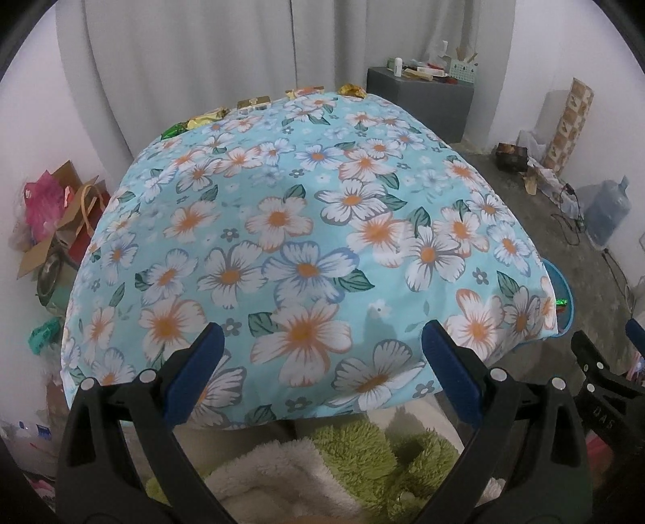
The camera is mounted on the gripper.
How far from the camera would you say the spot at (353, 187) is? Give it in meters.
Roughly 0.262 meters.

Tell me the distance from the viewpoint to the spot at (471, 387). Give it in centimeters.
6.2 centimeters.

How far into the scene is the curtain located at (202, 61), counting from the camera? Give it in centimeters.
73.8 centimeters or so.

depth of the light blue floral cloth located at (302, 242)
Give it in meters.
The camera is 0.219 meters from the light blue floral cloth located at (302, 242).

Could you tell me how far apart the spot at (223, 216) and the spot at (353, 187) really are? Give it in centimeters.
approx 14.5 centimeters

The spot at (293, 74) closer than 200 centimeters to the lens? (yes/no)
yes

